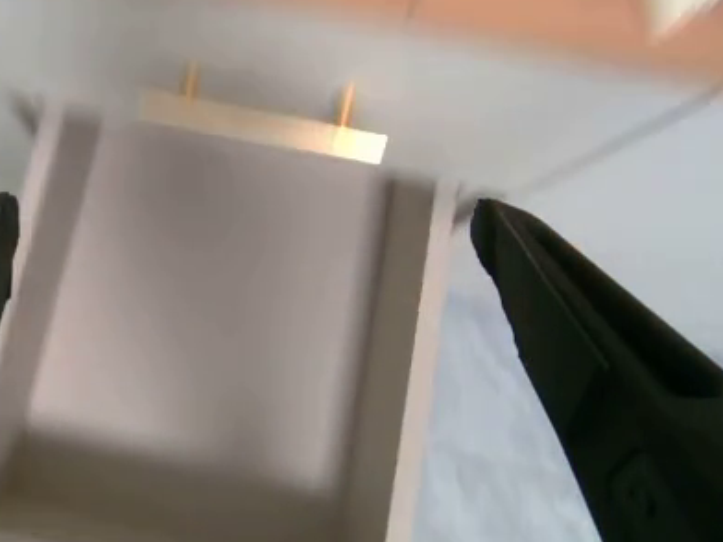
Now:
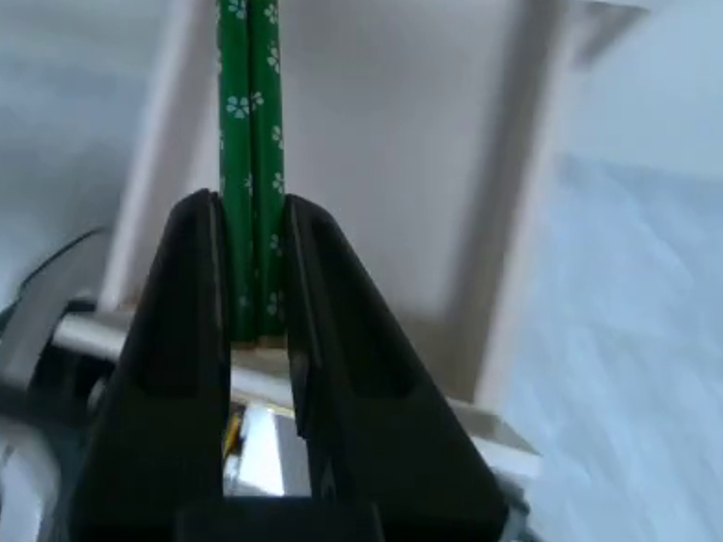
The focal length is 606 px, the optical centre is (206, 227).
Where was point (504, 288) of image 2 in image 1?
[397, 481]
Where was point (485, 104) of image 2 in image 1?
[360, 260]
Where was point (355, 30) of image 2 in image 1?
[229, 178]
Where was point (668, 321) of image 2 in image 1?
[516, 444]
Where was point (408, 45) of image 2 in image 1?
[283, 197]
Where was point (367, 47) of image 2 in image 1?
[242, 196]
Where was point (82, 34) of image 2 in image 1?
out of view
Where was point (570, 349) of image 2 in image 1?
[433, 476]
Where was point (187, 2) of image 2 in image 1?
[48, 152]
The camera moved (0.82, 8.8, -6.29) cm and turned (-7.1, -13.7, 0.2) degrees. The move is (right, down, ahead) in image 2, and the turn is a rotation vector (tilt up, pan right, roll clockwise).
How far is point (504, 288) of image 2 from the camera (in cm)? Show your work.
In image 1: (397, 481)
Lens distortion: small
With the camera's turn undone = (397, 481) rotated by (7.1, 13.7, -0.2) degrees = (560, 418)
Parallax in y = 418 - 288 = 130 px
Pixels from centre = 418 - 227 = 191 px
Depth = (focal length · move down - pixels from centre · move ahead) / parallax = (606 · 8.8 - 191 · (-6.29)) / 130 = (5332.8 - (-1201.39)) / 130 = 6534.19 / 130 = 50.3 cm
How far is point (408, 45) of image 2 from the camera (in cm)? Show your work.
In image 1: (283, 197)
Lens distortion: small
With the camera's turn undone = (283, 197) rotated by (7.1, 13.7, -0.2) degrees = (440, 116)
Parallax in y = 116 - 45 = 71 px
Pixels from centre = 116 - 227 = -111 px
Depth = (focal length · move down - pixels from centre · move ahead) / parallax = (606 · 8.8 - (-111) · (-6.29)) / 71 = (5332.8 - 698.19) / 71 = 4634.61 / 71 = 65.3 cm
